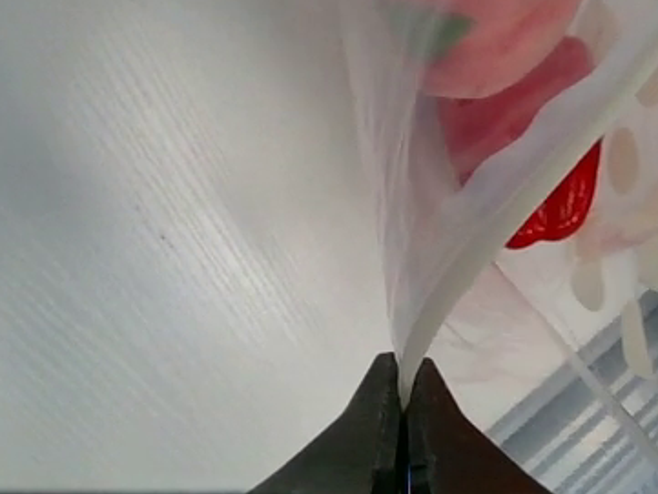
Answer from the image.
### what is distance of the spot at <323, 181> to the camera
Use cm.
About 35 cm

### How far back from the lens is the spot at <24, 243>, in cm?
About 30 cm

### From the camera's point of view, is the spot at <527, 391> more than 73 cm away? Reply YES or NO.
NO

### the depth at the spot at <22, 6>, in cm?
About 28 cm

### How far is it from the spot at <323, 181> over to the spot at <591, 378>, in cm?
About 24 cm

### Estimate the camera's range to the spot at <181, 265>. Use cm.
About 33 cm

